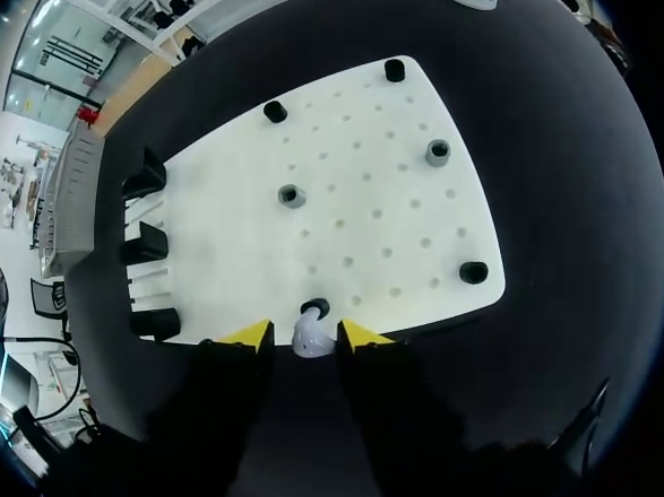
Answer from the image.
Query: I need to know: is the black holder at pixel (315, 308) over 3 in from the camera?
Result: Yes
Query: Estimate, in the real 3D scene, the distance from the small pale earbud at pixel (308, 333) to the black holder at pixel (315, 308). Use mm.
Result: About 21 mm, straight-line.
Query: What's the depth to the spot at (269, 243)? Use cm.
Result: Estimated at 13.4 cm.
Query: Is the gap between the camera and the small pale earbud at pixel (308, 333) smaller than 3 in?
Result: No
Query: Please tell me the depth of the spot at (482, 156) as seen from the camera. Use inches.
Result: It's 4.4 in away.
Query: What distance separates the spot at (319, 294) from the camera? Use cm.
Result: About 12.5 cm from the camera.
